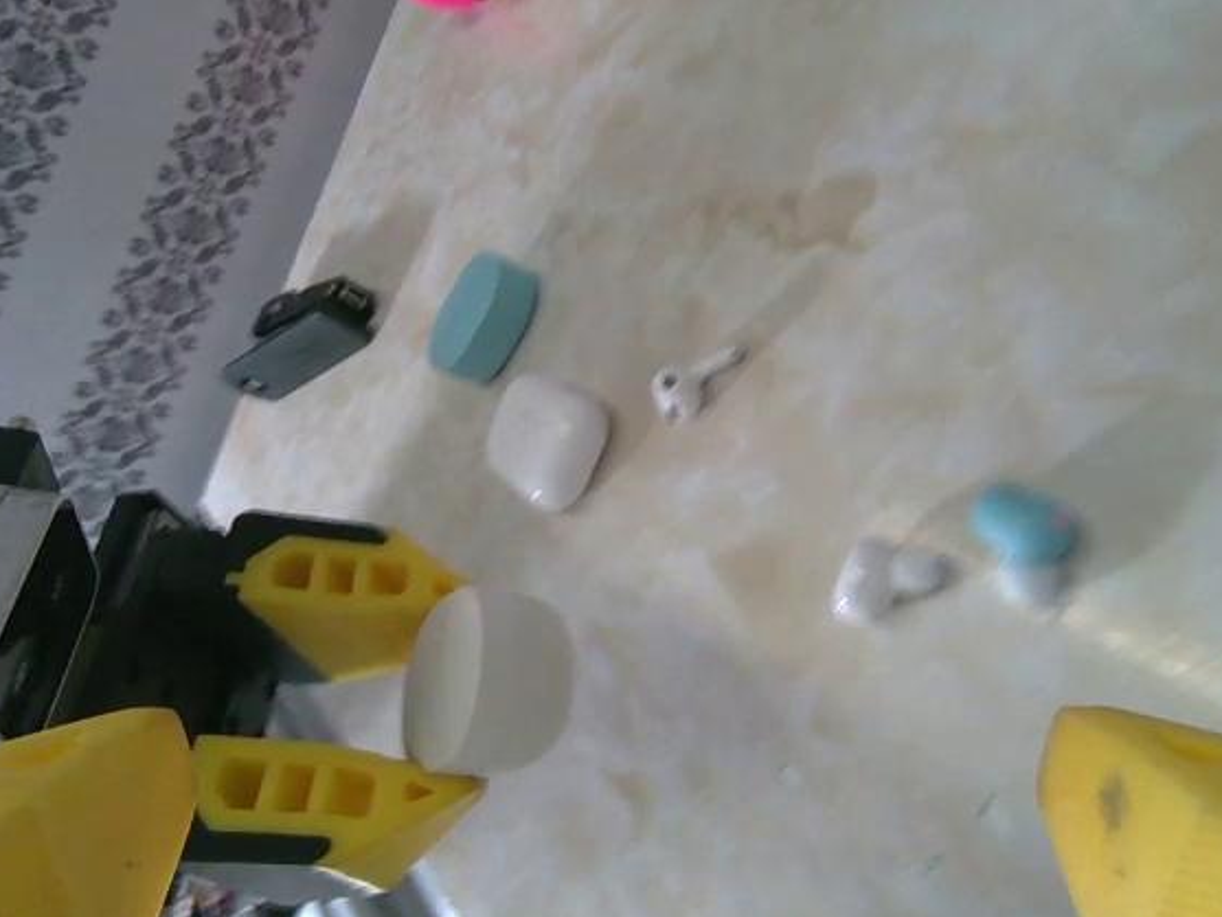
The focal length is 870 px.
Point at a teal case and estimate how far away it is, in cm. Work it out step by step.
Location: (488, 314)
Opposite edges: (456, 376), (513, 262)
Size in pixels = sqrt((513 - 456)**2 + (376 - 262)**2) = 127 px
True size ~ 5.6 cm
Distance from the camera = focal length * true size / size in pixels = 870 * 5.6 / 127 = 38.4 cm
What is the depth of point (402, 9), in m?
0.660
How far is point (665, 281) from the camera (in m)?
0.325
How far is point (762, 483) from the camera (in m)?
0.263
